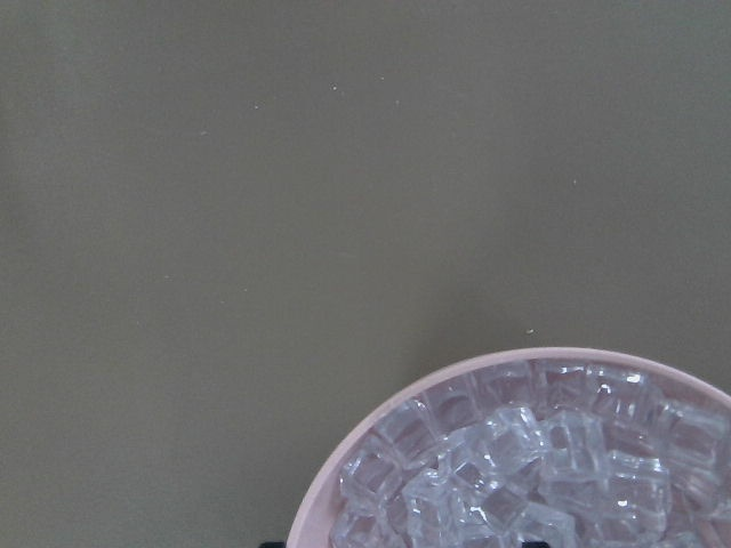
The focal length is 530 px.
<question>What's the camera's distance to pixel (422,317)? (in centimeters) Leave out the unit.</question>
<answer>28.3</answer>
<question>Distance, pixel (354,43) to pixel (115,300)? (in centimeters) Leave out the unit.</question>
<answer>19.1</answer>
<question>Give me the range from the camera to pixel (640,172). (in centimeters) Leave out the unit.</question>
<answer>27.4</answer>
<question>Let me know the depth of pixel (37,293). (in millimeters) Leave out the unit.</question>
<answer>298</answer>
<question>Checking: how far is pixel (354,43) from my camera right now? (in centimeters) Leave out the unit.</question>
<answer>28.3</answer>
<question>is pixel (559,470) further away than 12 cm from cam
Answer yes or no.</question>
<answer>Yes.</answer>
